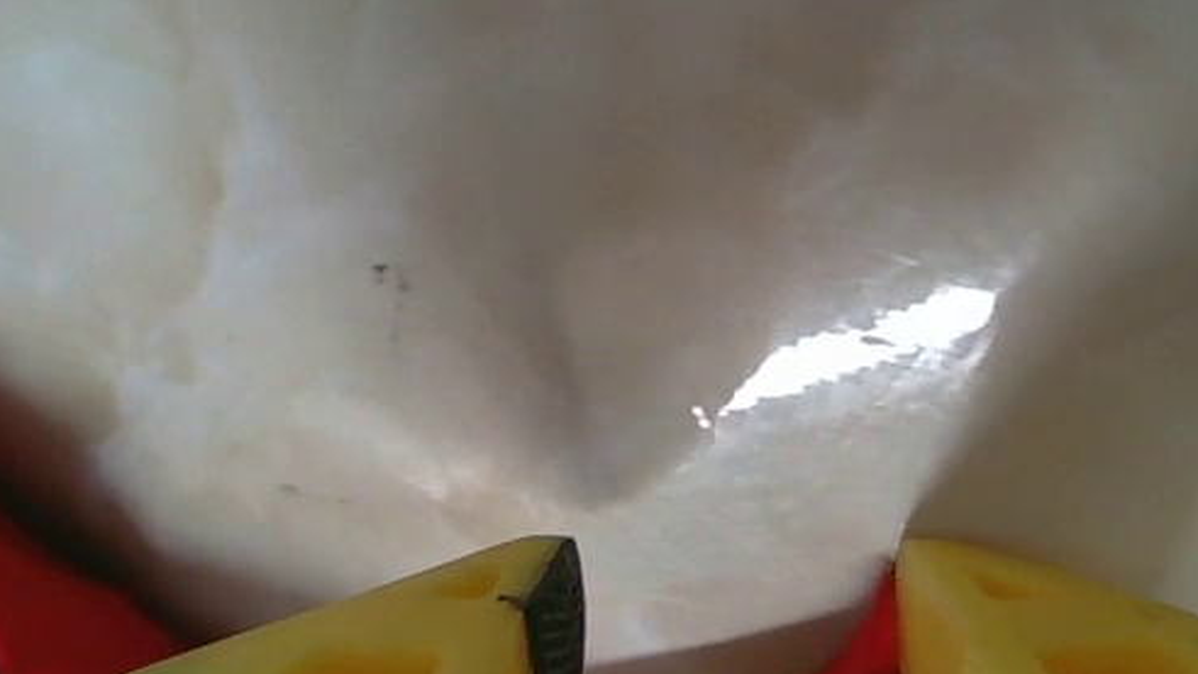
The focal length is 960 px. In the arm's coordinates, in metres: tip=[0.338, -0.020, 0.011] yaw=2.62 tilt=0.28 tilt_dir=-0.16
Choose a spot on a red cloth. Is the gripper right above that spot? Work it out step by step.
Red cloth: at (42, 636)
Where the gripper would land: (751, 550)
Error right in the picture: about -0.079 m
Error up in the picture: about -0.018 m
Picture right, in the arm's axes = (cos(yaw), sin(yaw)) = (cos(2.62), sin(2.62)) = (-0.867, 0.498)
Picture up, in the arm's axes = (-sin(yaw), cos(yaw)) = (-0.498, -0.867)
Move = error right * picture right + error up * picture up = -0.079 * (-0.867, 0.498) + (-0.018) * (-0.498, -0.867) = (0.077, -0.024) m
New position = tip + move = (0.338, -0.020) + (0.077, -0.024) = (0.415, -0.044) m
Distance to move = sqrt(0.077^2 + (-0.024)^2) = 0.081 m
Lined up (within 0.02 m)? 0.081 >= 0.02, so no
